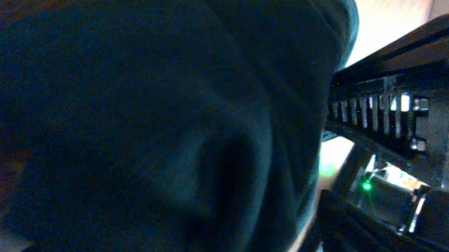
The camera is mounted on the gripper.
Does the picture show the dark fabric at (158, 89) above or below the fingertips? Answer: In the picture, the dark fabric at (158, 89) is above the fingertips.
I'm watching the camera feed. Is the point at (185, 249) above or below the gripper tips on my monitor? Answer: In the picture, the point at (185, 249) is below the gripper tips.
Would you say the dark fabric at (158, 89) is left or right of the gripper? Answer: Left, no doubt.
